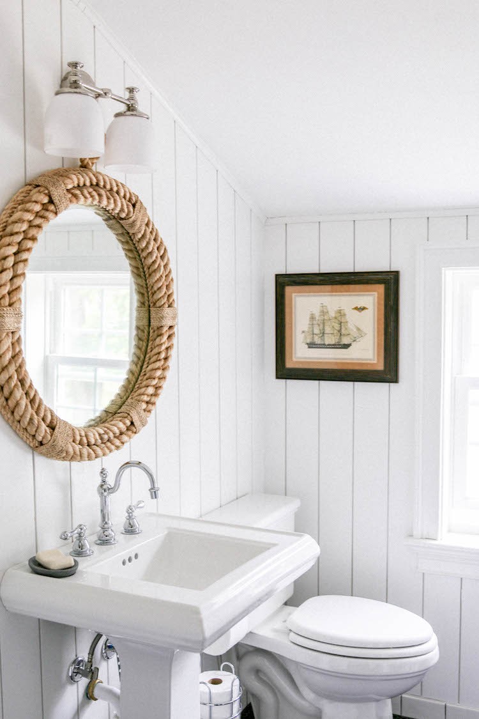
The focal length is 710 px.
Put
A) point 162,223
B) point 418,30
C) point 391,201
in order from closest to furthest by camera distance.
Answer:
point 418,30, point 162,223, point 391,201

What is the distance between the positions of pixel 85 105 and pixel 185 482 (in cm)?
119

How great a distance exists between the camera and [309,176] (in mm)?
2389

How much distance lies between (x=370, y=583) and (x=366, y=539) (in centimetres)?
17

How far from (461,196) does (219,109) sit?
89 centimetres

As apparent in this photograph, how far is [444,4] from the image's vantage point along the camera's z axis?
5.07 feet

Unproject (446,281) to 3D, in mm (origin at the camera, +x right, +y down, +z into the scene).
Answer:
(742, -279, 2533)

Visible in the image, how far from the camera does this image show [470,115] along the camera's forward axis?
76.2 inches

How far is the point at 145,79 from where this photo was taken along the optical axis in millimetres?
1972

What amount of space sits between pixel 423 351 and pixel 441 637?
3.36 ft

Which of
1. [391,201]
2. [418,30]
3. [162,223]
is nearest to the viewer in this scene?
[418,30]

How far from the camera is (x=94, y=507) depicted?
181 centimetres

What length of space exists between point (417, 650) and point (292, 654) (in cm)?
37

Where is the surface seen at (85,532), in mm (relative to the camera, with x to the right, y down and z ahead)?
(-361, 405, 1661)

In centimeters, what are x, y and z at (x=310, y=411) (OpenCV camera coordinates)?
(27, 20, 274)

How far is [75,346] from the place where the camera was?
5.65 feet

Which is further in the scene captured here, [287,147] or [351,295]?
[351,295]

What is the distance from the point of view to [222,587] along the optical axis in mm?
1428

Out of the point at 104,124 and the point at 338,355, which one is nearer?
the point at 104,124

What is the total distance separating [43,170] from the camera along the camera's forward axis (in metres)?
1.64

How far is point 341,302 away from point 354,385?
0.31 meters

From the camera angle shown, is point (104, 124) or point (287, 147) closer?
point (104, 124)

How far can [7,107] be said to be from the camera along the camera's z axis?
1.53 meters
